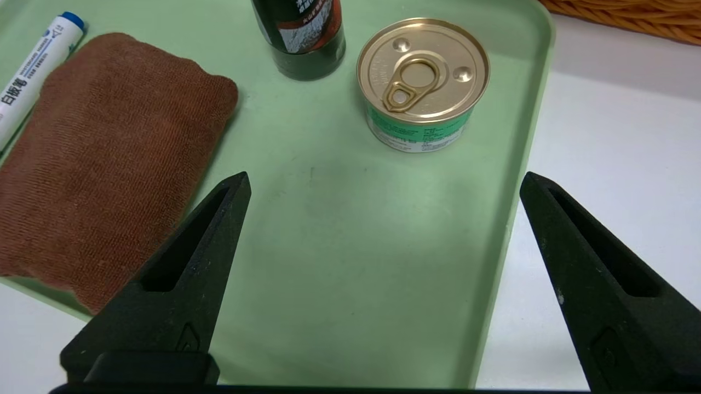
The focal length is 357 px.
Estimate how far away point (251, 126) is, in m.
0.219
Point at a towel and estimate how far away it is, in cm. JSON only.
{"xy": [103, 158], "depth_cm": 15.9}
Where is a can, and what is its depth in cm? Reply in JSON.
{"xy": [422, 82], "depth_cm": 18.0}
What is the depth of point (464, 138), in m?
0.205
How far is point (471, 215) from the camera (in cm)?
18.8
